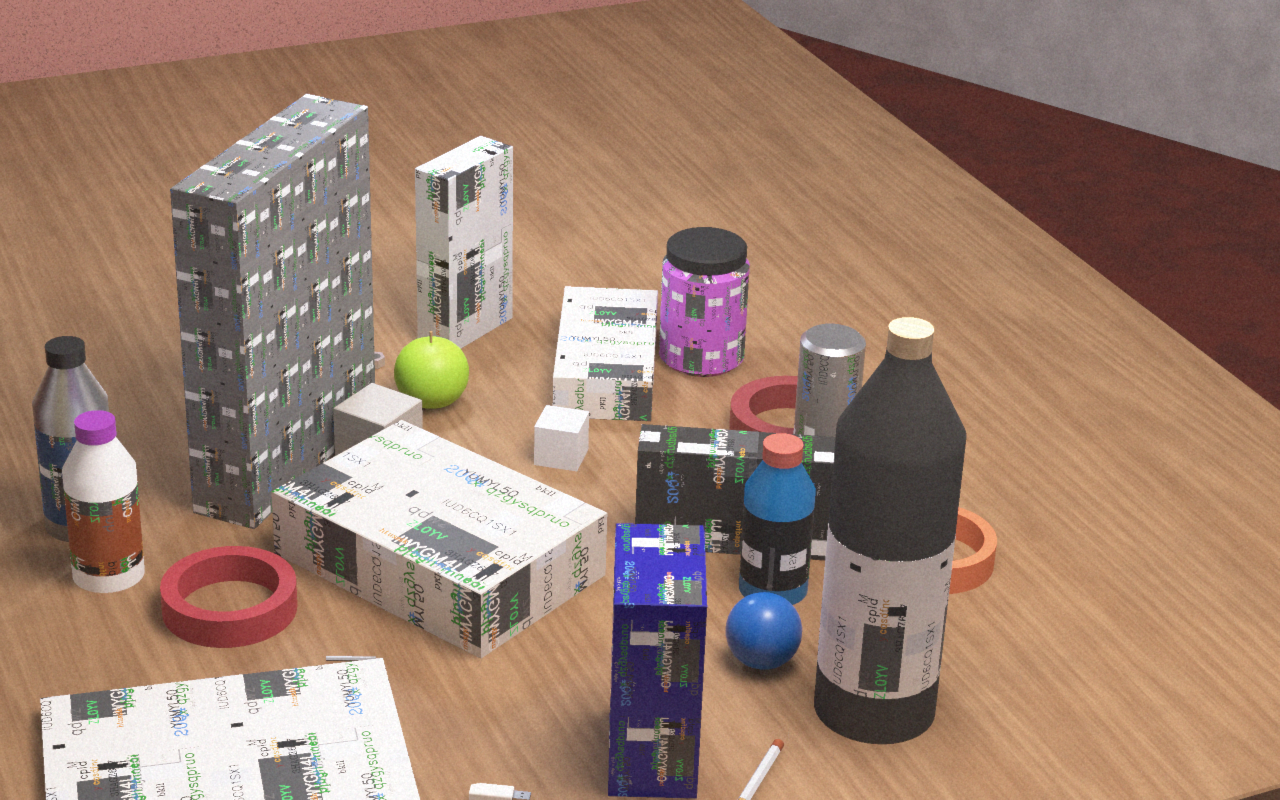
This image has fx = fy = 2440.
- Do you think the jar at pixel (704, 301) or the bottle at pixel (778, 522) is closer to the camera?
A: the jar B: the bottle
- B
- Distance to the point at (1038, 276) exceeds distance to the block at pixel (561, 438) by how much?
A: 5 ft B: 1 ft C: 2 ft
- B
- How far away does the point at (614, 447) sit from the point where this was shot?
A: 7 ft B: 4 ft
- A
